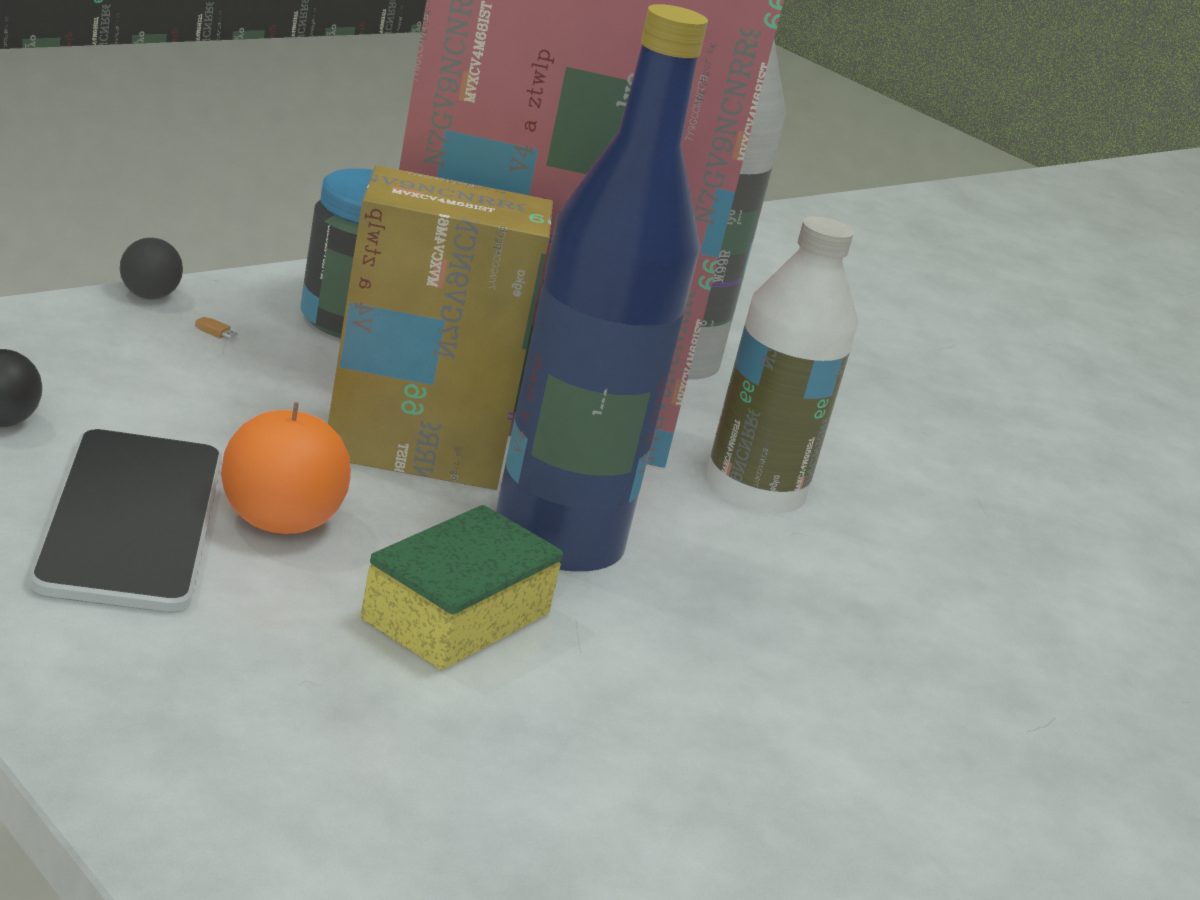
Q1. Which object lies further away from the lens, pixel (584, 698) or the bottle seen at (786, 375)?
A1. the bottle seen at (786, 375)

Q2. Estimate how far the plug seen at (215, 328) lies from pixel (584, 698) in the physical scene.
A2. 404 mm

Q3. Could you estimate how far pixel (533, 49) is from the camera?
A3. 1025 mm

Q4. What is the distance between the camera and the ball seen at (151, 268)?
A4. 1175 mm

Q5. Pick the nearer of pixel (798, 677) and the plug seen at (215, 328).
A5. pixel (798, 677)

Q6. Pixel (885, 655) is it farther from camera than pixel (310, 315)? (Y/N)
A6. N

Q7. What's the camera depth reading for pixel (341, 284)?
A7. 1184 mm

